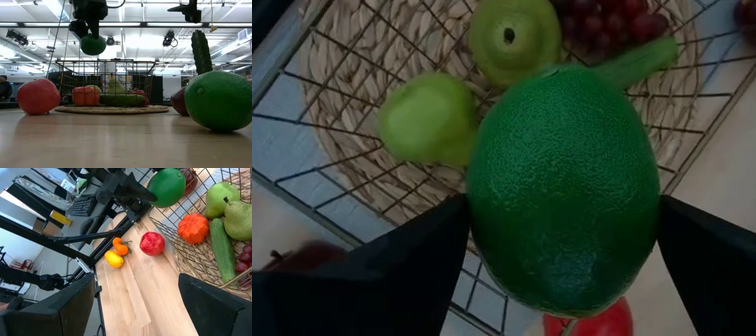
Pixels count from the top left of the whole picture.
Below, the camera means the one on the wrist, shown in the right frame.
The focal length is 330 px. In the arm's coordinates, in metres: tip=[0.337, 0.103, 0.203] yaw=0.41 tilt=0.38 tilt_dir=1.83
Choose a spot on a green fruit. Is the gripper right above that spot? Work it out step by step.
Green fruit: pixel (425, 118)
Going straight down, the gripper lands at: (567, 213)
Offset right in the image ≈ -0.083 m
Offset up in the image ≈ 0.049 m
Image right, in the arm's axes = (cos(yaw), sin(yaw)) = (cos(0.41), sin(0.41)) = (0.917, 0.399)
Image up, in the arm's axes = (-sin(yaw), cos(yaw)) = (-0.399, 0.917)
Move = offset right × image right + offset up × image up = -0.083 × (0.917, 0.399) + 0.049 × (-0.399, 0.917) = (-0.096, 0.012) m
Goal = tip + move = (0.337, 0.103) + (-0.096, 0.012) = (0.241, 0.115) m
Length of the move = √((-0.096)² + 0.012²) = 0.097 m
Lined up (within 0.02 m)? 0.097 ≥ 0.02, so no
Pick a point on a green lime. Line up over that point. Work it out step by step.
Green lime: pixel (562, 188)
Going straight down, the gripper lands at: (567, 213)
Offset right in the image ≈ -0.005 m
Offset up in the image ≈ 0.010 m
Image right, in the arm's axes = (cos(yaw), sin(yaw)) = (cos(0.41), sin(0.41)) = (0.917, 0.399)
Image up, in the arm's axes = (-sin(yaw), cos(yaw)) = (-0.399, 0.917)
Move = offset right × image right + offset up × image up = -0.005 × (0.917, 0.399) + 0.010 × (-0.399, 0.917) = (-0.009, 0.007) m
Goal = tip + move = (0.337, 0.103) + (-0.009, 0.007) = (0.328, 0.110) m
Length of the move = √((-0.009)² + 0.007²) = 0.011 m
Lined up to begin with (within 0.02 m)? 0.011 < 0.02, so yes
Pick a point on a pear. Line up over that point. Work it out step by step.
Pear: pixel (512, 32)
Going straight down, the gripper lands at: (567, 213)
Offset right in the image ≈ -0.020 m
Offset up in the image ≈ 0.101 m
Image right, in the arm's axes = (cos(yaw), sin(yaw)) = (cos(0.41), sin(0.41)) = (0.917, 0.399)
Image up, in the arm's axes = (-sin(yaw), cos(yaw)) = (-0.399, 0.917)
Move = offset right × image right + offset up × image up = -0.020 × (0.917, 0.399) + 0.101 × (-0.399, 0.917) = (-0.059, 0.085) m
Goal = tip + move = (0.337, 0.103) + (-0.059, 0.085) = (0.278, 0.188) m
Length of the move = √((-0.059)² + 0.085²) = 0.103 m
Lined up to begin with (within 0.02 m)? 0.103 ≥ 0.02, so no
